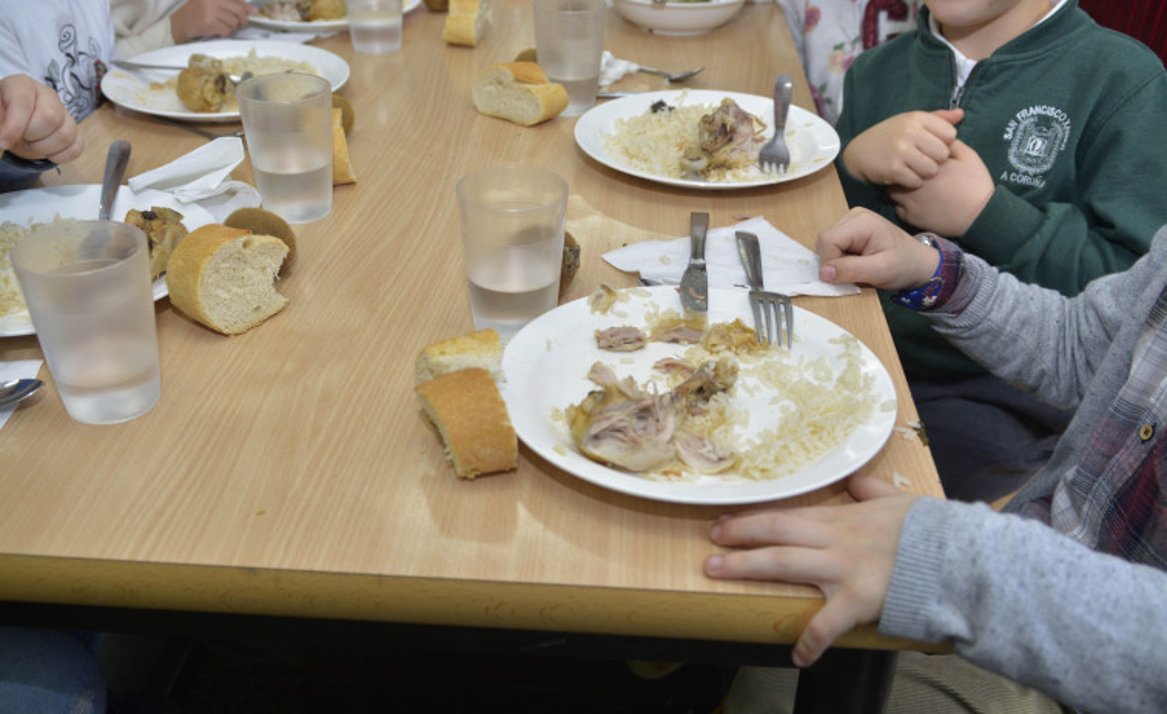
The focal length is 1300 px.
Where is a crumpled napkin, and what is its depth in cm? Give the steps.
Location: (728, 264)
Edge pixels: (605, 255), (857, 289)
Size in pixels = √((857 - 605)² + (289 - 255)²) = 254 px
Physical size ≈ 18.8 cm
Depth = focal length × physical size / size in pixels = 1300 × 18.8 / 254 = 96.2 cm
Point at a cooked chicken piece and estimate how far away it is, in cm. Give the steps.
Location: (642, 417)
Edge pixels: (575, 444), (736, 378)
Size in pixels = √((736 - 575)² + (444 - 378)²) = 174 px
Physical size ≈ 10.1 cm
Depth = focal length × physical size / size in pixels = 1300 × 10.1 / 174 = 75.5 cm
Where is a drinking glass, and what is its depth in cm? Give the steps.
Location: (93, 316)
Edge pixels: (67, 222), (122, 420)
Size in pixels = √((122 - 67)² + (420 - 222)²) = 205 px
Physical size ≈ 12.2 cm
Depth = focal length × physical size / size in pixels = 1300 × 12.2 / 205 = 77.4 cm
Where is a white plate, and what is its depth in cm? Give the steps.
Location: (568, 383)
Edge pixels: (503, 370), (891, 426)
Size in pixels = √((891 - 503)² + (426 - 370)²) = 392 px
Physical size ≈ 24.5 cm
Depth = focal length × physical size / size in pixels = 1300 × 24.5 / 392 = 81.2 cm
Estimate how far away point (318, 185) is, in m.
1.024
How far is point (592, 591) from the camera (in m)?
0.691
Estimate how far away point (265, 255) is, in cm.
89.5
